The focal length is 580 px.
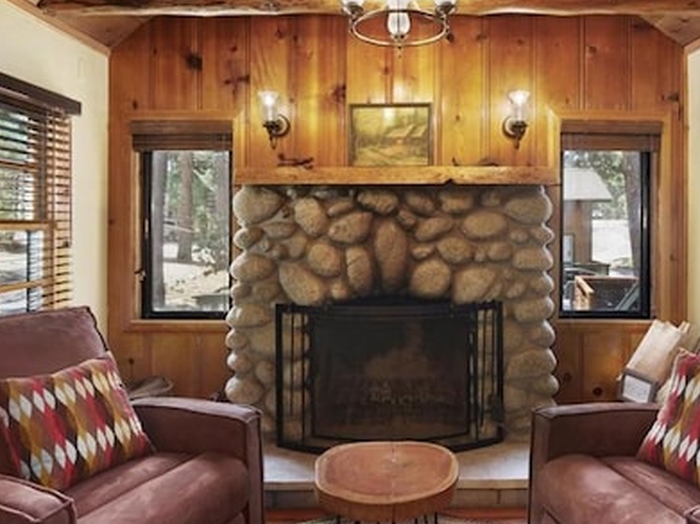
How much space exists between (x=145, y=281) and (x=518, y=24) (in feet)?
9.43

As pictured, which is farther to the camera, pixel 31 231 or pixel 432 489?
pixel 31 231

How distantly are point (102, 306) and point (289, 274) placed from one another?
126 cm

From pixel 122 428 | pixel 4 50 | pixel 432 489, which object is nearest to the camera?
pixel 432 489

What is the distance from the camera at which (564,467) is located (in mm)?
2027

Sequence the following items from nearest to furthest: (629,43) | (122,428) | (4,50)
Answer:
1. (122,428)
2. (4,50)
3. (629,43)

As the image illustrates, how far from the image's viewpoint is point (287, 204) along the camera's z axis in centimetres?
346

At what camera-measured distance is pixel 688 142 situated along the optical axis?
3.41 metres

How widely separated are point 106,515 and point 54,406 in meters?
0.43

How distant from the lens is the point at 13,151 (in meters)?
2.94

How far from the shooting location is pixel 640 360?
3.24m

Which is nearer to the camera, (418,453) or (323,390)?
(418,453)

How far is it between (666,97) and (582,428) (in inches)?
93.4

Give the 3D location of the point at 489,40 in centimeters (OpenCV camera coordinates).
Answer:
(87, -138, 345)

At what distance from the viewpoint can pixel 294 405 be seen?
3376 millimetres

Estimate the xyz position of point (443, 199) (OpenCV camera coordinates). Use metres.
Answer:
(0.56, -0.38, 3.39)

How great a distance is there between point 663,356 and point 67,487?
9.48 feet

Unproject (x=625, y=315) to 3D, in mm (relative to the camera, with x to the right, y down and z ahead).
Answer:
(1785, 346, 3608)

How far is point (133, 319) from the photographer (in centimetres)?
384

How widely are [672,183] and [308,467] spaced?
2.76 metres

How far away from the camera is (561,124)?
3.46 m

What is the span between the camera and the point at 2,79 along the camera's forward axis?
275 cm

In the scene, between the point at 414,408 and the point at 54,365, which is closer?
the point at 54,365
